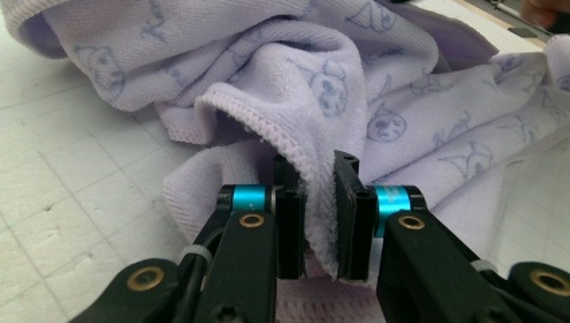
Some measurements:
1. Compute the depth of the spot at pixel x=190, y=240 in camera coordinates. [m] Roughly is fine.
0.09 m
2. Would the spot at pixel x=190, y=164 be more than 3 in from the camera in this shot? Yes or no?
yes
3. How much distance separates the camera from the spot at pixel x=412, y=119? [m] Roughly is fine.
0.16 m
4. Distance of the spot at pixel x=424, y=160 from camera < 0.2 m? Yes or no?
yes
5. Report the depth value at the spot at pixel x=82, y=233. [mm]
104 mm
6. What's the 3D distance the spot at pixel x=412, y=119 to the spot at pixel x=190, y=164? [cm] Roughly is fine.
12 cm
